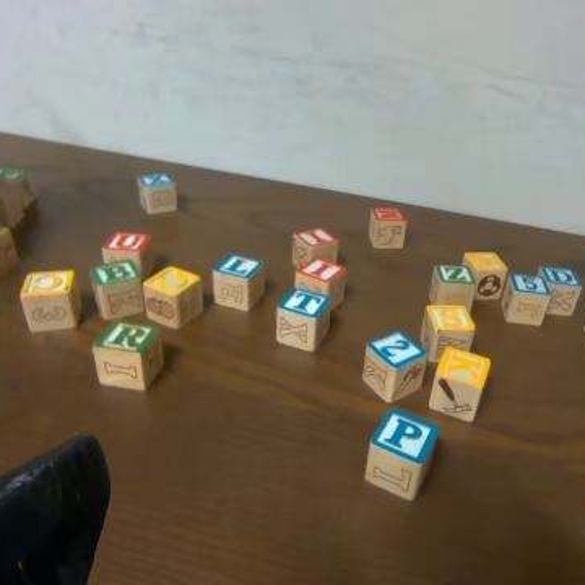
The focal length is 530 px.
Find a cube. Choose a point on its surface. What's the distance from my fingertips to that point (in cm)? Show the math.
Where the fingertips would meet: at (367, 483), depth ≈ 9.5 cm
Cube: at (400, 452), depth ≈ 26.9 cm
Forward = object depth - fingertip depth = 26.9 - 9.5 = 17.4 cm
Right of the fingertips ≈ 1.6 cm
Down from the fingertips ≈ 4.8 cm
Straight-line distance = √(forward² + right² + down²) = √(17.4² + 1.6² + 4.8²) = 18.1 cm
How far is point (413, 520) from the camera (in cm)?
27.2
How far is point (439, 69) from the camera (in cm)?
54.4
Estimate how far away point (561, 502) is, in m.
0.29
